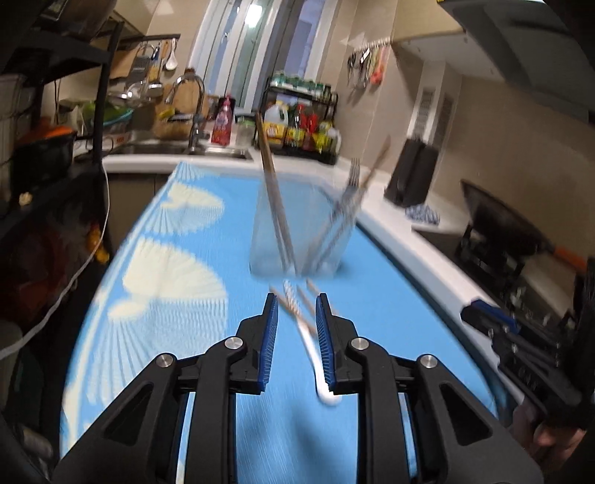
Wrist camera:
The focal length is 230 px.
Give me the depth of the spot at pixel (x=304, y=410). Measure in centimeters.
17.1 centimeters

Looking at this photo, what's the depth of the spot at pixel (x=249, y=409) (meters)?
0.163 meters

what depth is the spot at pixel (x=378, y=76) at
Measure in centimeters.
76.6 centimeters

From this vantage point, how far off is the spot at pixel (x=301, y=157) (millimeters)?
1154 millimeters

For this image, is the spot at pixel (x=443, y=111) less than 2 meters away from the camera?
yep

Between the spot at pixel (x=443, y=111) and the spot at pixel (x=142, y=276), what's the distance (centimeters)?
119.8 centimeters

